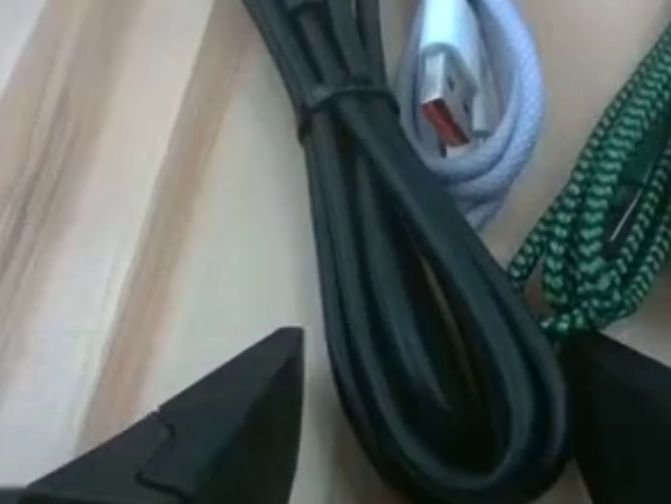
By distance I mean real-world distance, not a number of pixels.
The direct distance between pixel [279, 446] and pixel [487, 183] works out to 5.5cm.
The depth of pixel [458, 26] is 12.1cm.
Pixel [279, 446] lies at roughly 9.0cm from the camera.
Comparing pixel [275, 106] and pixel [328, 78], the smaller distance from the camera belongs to pixel [328, 78].
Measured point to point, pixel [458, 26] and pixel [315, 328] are 5.9cm apart.
